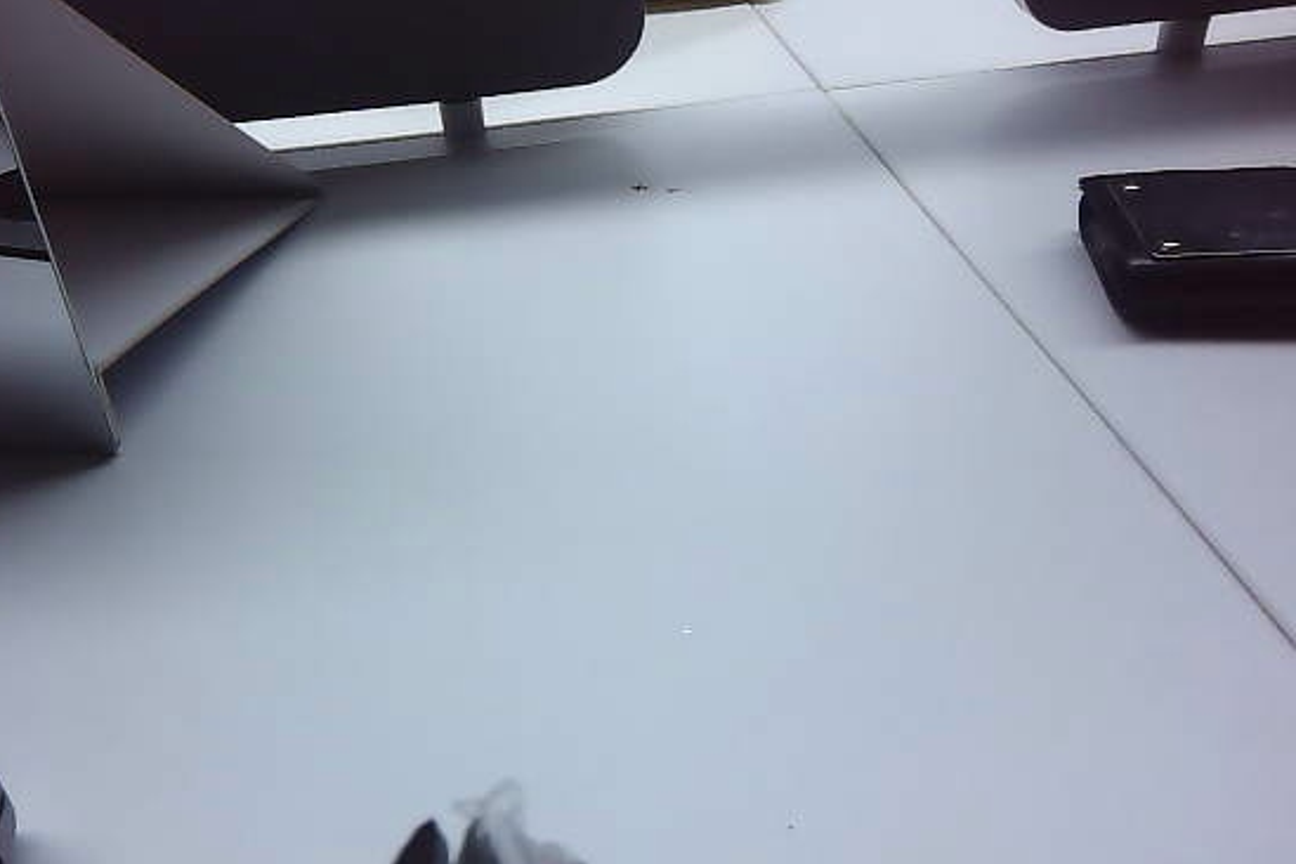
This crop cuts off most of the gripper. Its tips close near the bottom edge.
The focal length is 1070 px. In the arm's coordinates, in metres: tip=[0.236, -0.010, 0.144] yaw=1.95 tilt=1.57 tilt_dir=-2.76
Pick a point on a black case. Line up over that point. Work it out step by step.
Black case: at (1190, 246)
Going straight down, the gripper lands: below the image
Offset right in the image ≈ 0.219 m
Offset up in the image ≈ 0.297 m
Image right, in the arm's axes = (cos(yaw), sin(yaw)) = (cos(1.95), sin(1.95)) = (-0.370, 0.929)
Image up, in the arm's axes = (-sin(yaw), cos(yaw)) = (-0.929, -0.370)
Move = offset right × image right + offset up × image up = 0.219 × (-0.370, 0.929) + 0.297 × (-0.929, -0.370) = (-0.357, 0.094) m
Target = tip + move = (0.236, -0.010) + (-0.357, 0.094) = (-0.121, 0.084) m
Length of the move = √((-0.357)² + 0.094²) = 0.369 m
Lined up already (within 0.02 m)? 0.369 ≥ 0.02, so no
